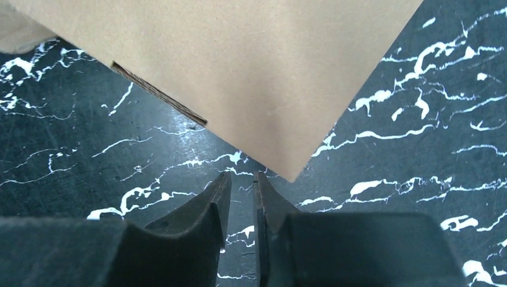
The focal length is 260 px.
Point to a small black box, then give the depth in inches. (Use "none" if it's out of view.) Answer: none
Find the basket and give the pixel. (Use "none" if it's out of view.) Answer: none
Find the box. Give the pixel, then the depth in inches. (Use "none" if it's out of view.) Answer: (239, 72), 5.4 in
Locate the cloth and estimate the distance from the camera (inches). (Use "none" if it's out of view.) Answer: none
